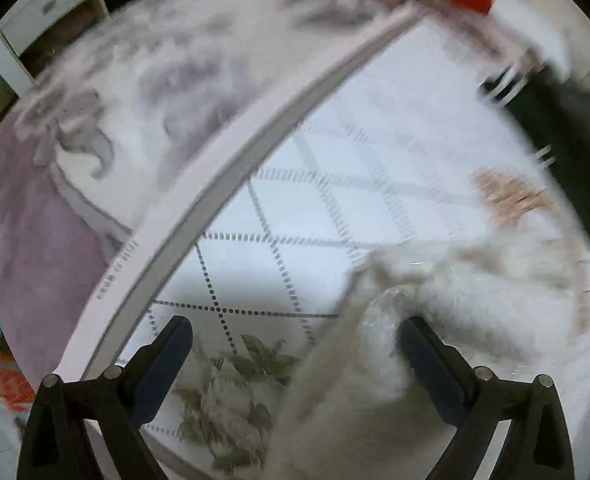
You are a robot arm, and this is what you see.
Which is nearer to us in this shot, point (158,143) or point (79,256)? point (79,256)
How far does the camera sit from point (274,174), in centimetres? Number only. 21.0
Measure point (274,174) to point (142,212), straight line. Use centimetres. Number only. 11.8
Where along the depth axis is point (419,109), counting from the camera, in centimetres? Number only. 25.4
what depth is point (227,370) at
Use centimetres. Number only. 16.6
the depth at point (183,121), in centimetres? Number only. 22.1
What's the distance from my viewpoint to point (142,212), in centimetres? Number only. 19.2
